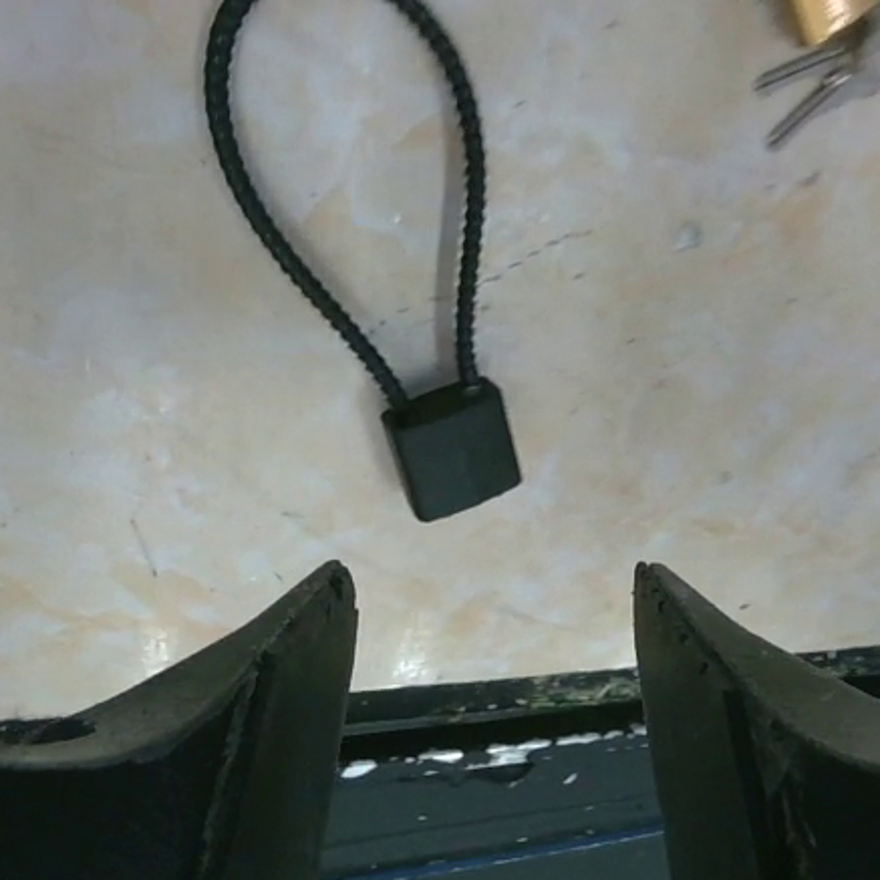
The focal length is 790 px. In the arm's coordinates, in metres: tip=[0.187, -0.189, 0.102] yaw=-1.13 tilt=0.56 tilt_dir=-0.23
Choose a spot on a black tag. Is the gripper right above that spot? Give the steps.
Black tag: at (452, 437)
Going straight down, the gripper lands at: (400, 447)
Gap right in the image ≈ 0.015 m
Gap up in the image ≈ 0.001 m
Image right, in the arm's axes = (cos(yaw), sin(yaw)) = (cos(-1.13), sin(-1.13)) = (0.427, -0.904)
Image up, in the arm's axes = (-sin(yaw), cos(yaw)) = (0.904, 0.427)
Move = gap right × image right + gap up × image up = 0.015 × (0.427, -0.904) + 0.001 × (0.904, 0.427) = (0.007, -0.013) m
Target = tip + move = (0.187, -0.189) + (0.007, -0.013) = (0.194, -0.202) m
Length of the move = √(0.007² + (-0.013)²) = 0.015 m
Lined up (within 0.02 m)? 0.015 < 0.02, so yes
